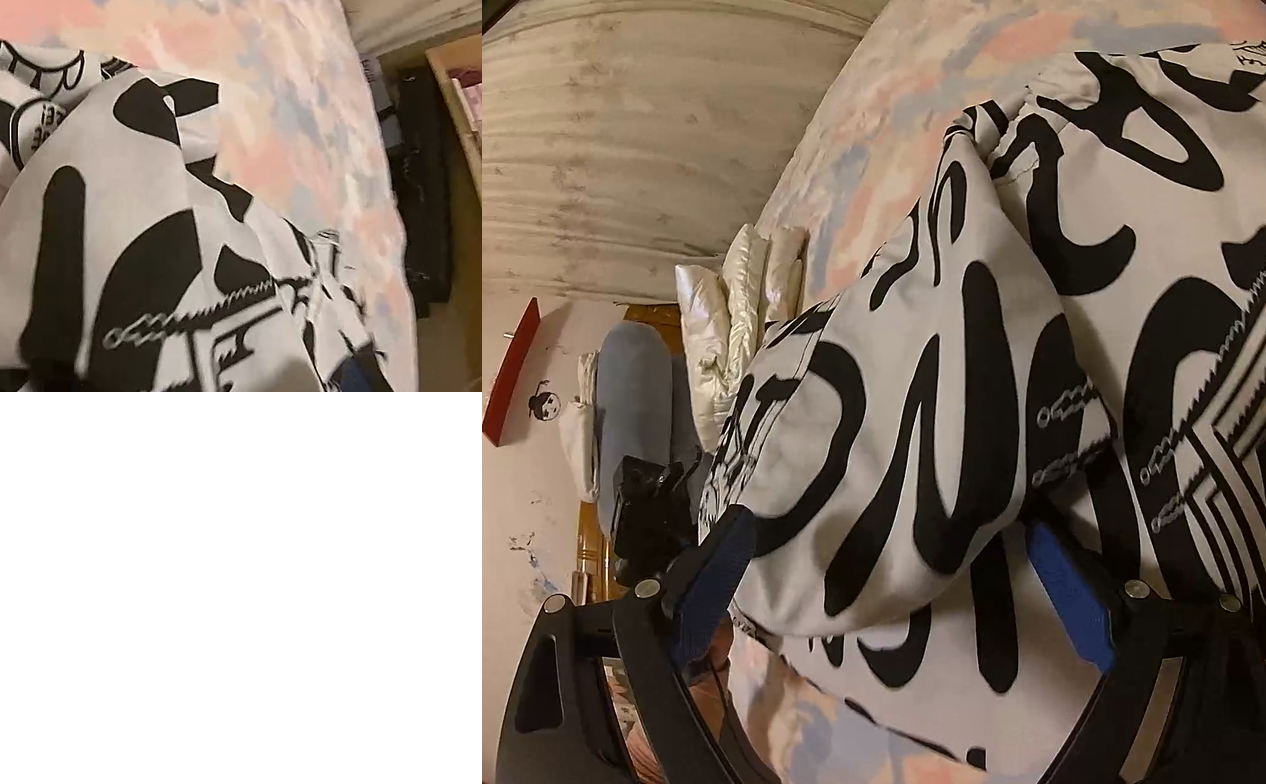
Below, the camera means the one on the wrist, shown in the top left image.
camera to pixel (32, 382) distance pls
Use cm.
8.5
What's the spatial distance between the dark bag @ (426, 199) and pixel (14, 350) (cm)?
146.5
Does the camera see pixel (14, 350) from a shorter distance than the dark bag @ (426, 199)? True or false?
true
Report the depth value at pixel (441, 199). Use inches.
52.7
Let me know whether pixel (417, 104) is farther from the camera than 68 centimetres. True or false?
true
